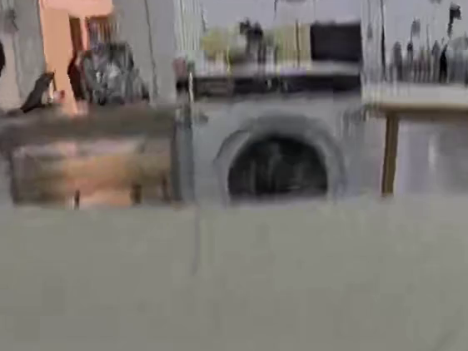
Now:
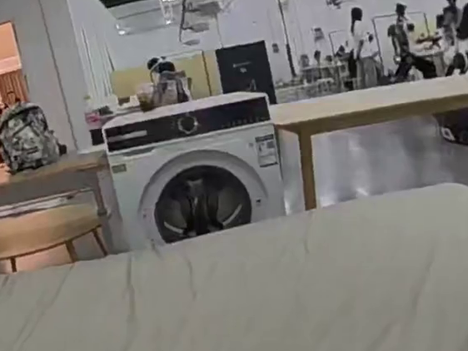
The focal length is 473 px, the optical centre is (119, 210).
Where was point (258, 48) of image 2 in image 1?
[353, 30]
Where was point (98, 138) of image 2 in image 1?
[183, 86]
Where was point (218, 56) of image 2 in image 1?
[312, 31]
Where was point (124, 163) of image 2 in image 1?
[206, 115]
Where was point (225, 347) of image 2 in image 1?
[288, 315]
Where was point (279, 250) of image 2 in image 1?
[354, 227]
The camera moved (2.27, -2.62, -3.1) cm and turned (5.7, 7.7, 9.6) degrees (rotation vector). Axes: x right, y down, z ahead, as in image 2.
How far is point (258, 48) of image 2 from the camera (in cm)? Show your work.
Match in image 1: (353, 30)
Lens distortion: too large to triangulate
Depth by eye ≈ 770.3 cm
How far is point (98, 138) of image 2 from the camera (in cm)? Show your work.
Match in image 1: (183, 86)
Lens distortion: small
Corrected for the turn = (183, 86) rotated by (-5.7, -7.7, -9.6) degrees = (102, 132)
Parallax in y = 132 - 138 = -6 px, too small to triangulate
Depth by eye ≈ 220.6 cm
